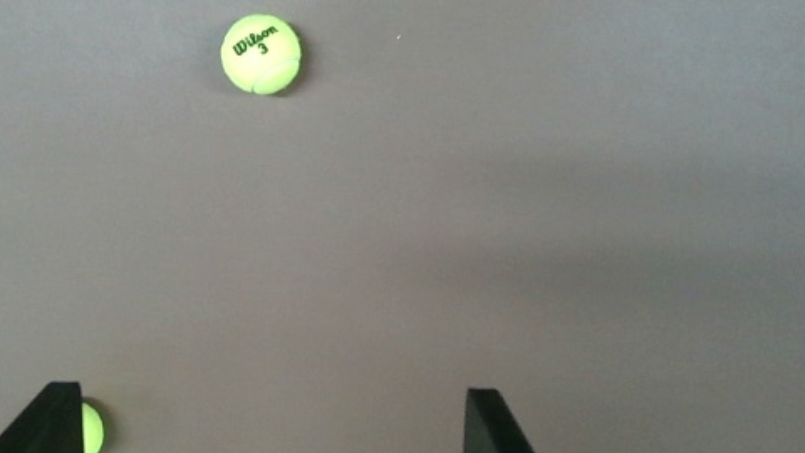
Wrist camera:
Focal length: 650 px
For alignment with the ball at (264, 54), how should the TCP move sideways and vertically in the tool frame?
Shift 1.3 inches left and 5.2 inches up.
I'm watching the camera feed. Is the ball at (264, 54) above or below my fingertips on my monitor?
The ball at (264, 54) appears above the fingertips in the photo.
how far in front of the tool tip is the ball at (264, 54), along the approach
Estimated 15.5 inches.
